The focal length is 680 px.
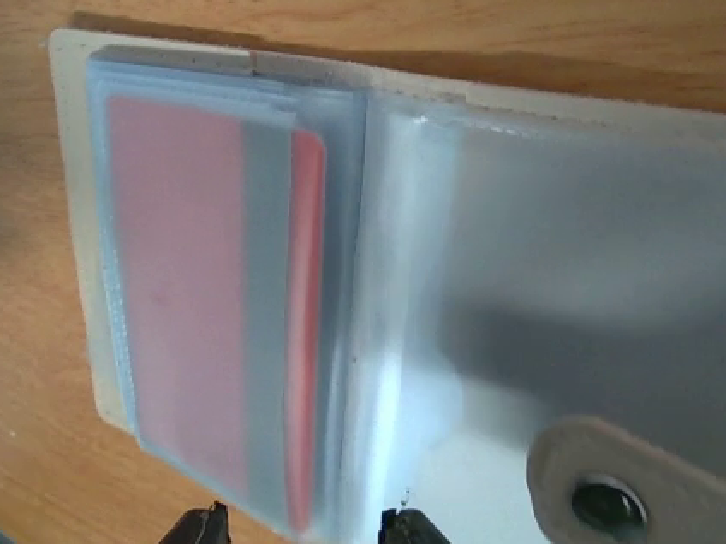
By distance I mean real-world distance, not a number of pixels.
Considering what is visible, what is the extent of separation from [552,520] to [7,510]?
26.0 centimetres

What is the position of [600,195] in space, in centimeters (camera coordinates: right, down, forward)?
(3.1, -1.0, 9.3)

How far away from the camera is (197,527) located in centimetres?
8.1

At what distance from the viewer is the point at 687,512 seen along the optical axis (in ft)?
0.268

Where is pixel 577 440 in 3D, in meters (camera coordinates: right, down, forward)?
(0.027, 0.022, 0.088)

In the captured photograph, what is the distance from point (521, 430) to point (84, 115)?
11.4 centimetres

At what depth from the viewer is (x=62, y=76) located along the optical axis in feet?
0.488

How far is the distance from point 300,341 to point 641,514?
0.063m

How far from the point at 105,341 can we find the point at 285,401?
71 mm

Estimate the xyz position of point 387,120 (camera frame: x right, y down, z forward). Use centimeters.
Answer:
(0.4, -2.3, 10.4)

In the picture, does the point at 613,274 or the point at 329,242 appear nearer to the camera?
the point at 613,274

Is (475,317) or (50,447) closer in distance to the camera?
(475,317)

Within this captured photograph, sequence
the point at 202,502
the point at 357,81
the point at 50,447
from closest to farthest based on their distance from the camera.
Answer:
the point at 357,81
the point at 202,502
the point at 50,447

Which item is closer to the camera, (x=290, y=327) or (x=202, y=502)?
(x=290, y=327)

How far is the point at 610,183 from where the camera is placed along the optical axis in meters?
0.092

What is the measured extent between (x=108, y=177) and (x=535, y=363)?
0.096 meters

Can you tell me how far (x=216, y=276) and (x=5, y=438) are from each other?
17.1cm

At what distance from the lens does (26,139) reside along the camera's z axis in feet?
0.564

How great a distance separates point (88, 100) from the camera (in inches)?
5.57

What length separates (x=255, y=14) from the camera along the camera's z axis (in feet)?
0.389

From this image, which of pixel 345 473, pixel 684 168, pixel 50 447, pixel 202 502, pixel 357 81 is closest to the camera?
pixel 684 168

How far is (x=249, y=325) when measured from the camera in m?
0.130

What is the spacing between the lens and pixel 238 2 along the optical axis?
120 millimetres
